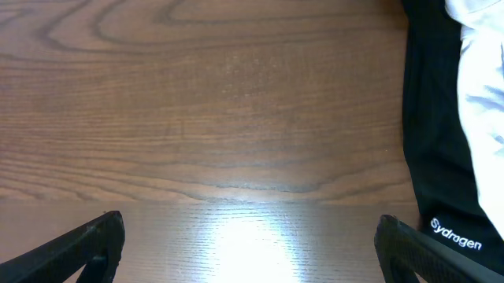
The black cloth at (436,148) sits 253 mm from the camera.
The side-to-side move that centers the gripper on the black cloth at (436,148) is 186 mm to the right.
